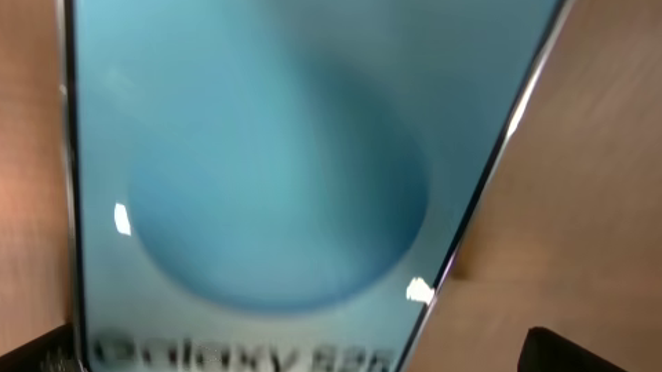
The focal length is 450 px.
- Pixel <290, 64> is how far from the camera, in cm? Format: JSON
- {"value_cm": 6.2}
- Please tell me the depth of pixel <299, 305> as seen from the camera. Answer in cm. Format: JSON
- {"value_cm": 8.3}
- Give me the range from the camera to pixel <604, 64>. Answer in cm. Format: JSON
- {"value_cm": 8.3}
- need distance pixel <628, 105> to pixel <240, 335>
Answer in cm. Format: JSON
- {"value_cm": 8.6}
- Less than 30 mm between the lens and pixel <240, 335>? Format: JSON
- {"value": false}
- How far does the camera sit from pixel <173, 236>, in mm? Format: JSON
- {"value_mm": 71}
